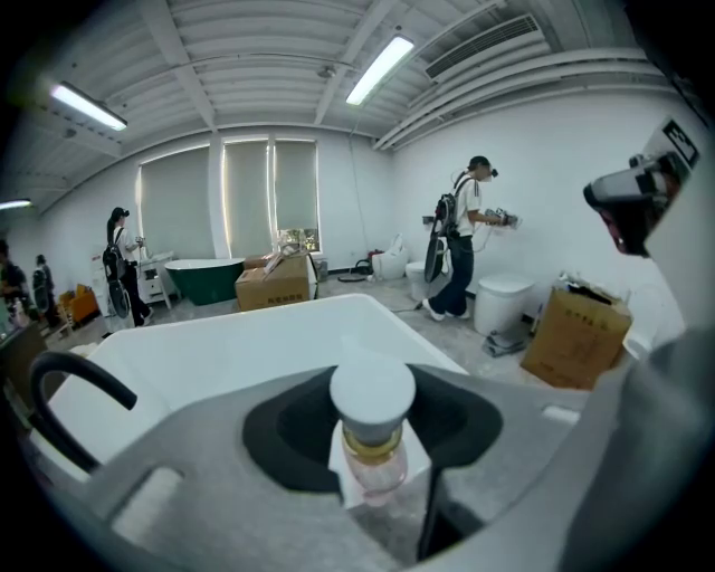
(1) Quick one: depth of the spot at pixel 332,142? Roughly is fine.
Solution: 2.81 m
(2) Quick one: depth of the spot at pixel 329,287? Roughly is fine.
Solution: 2.74 m
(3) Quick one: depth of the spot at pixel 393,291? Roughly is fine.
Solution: 2.61 m
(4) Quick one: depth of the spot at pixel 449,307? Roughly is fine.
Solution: 1.78 m
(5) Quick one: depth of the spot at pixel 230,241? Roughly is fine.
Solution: 2.57 m
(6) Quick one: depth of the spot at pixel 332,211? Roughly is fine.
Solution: 3.20 m
